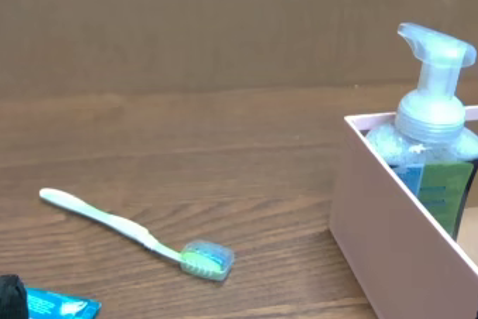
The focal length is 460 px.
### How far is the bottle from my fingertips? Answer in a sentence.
That's about 9.1 inches.

